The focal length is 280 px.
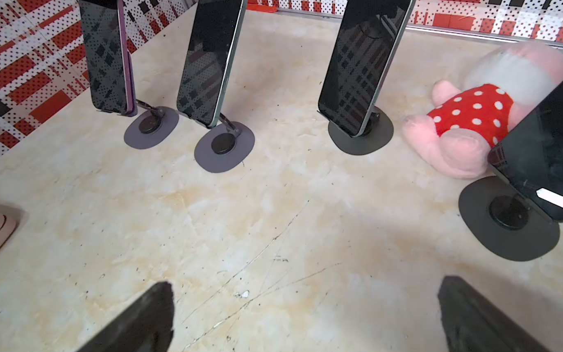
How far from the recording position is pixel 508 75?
25.6cm

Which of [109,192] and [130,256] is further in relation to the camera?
[109,192]

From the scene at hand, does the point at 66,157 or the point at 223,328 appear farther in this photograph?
the point at 66,157

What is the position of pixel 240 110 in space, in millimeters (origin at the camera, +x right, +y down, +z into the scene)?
(-62, -98, 432)

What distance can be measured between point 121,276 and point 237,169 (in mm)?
165

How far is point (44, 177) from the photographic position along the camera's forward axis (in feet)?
1.47

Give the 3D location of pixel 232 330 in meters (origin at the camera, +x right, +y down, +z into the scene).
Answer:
(-0.044, 0.132, 0.275)

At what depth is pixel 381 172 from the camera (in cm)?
31.9

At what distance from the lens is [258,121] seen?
0.41 m

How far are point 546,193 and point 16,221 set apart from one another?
0.60m

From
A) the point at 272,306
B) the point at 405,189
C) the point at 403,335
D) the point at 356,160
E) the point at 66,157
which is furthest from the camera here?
the point at 66,157

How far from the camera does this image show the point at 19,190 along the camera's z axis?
444 millimetres

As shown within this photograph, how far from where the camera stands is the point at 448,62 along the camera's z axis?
0.39 meters

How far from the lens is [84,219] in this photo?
386 mm

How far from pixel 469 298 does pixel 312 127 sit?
31.6 cm

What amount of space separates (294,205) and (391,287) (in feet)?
0.42

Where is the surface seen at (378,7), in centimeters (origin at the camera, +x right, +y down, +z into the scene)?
(9.2, -15.0, 23.8)

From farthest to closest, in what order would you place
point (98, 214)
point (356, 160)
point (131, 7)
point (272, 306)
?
point (131, 7) > point (98, 214) > point (356, 160) > point (272, 306)

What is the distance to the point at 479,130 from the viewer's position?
0.24 meters

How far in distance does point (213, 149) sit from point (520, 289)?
14.40 inches

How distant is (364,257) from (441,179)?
12.3 centimetres

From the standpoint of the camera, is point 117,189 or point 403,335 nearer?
point 403,335

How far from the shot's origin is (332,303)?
0.867ft
